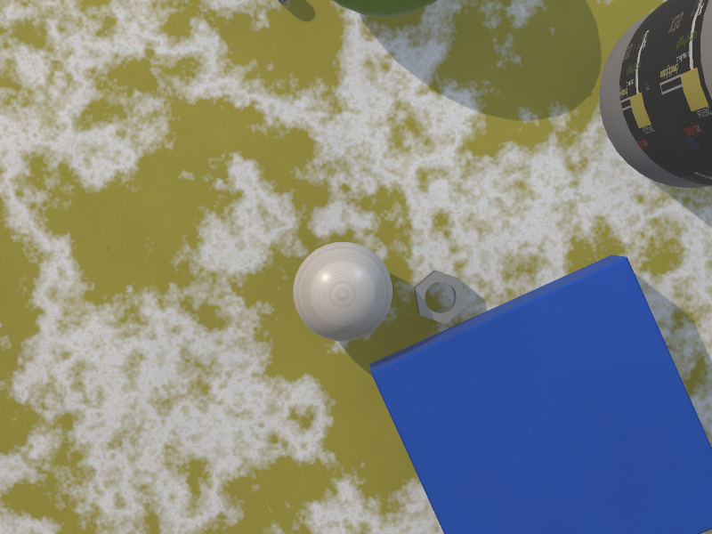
Prompt: Quick one: depth of the nut seen at (450, 311)?
Response: 0.506 meters.

Prompt: the ball seen at (343, 291) further than 1 meter from cam
Response: Nope.

Prompt: From the nut seen at (450, 311), how far is pixel (165, 333)?
Response: 0.119 meters.

Prompt: What's the distance from my viewpoint to pixel (560, 376)?
Response: 0.486 meters.

Prompt: pixel (601, 317) further than 0.21 meters from cam
Response: Yep.

Prompt: Estimate, in the real 3D scene, the distance from pixel (601, 317) to the ball seen at (343, 291).
Response: 0.102 meters.

Prompt: How much distance separates the camera from pixel (165, 333)?
Response: 0.516 meters.

